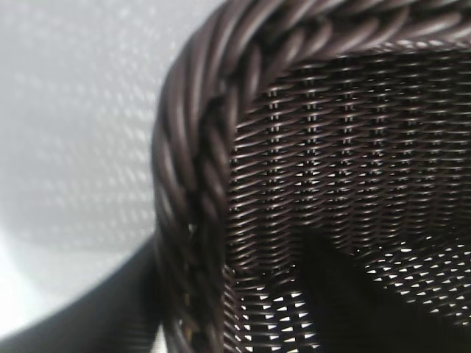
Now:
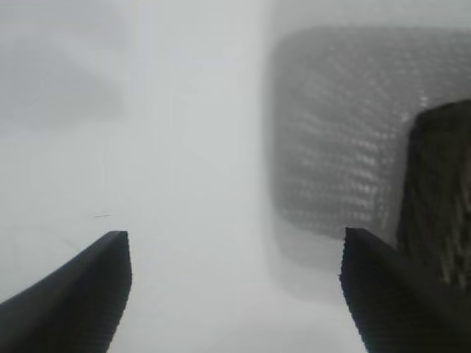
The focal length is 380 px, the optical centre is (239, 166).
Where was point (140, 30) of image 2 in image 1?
out of view
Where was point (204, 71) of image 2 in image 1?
out of view
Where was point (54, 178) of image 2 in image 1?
out of view
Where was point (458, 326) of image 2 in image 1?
on the gripper
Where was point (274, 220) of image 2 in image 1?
[23, 244]
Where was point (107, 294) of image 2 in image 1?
on the gripper
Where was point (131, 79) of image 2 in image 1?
out of view
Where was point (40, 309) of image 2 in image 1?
on the gripper
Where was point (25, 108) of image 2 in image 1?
out of view
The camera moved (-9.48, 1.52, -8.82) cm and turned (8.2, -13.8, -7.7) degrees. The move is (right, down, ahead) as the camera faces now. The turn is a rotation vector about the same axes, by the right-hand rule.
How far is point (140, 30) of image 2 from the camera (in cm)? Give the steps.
In image 1: out of view, so can't triangulate
Estimated depth: about 25.6 cm
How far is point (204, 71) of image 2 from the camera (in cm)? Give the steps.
In image 1: out of view, so can't triangulate
Estimated depth: about 26.7 cm
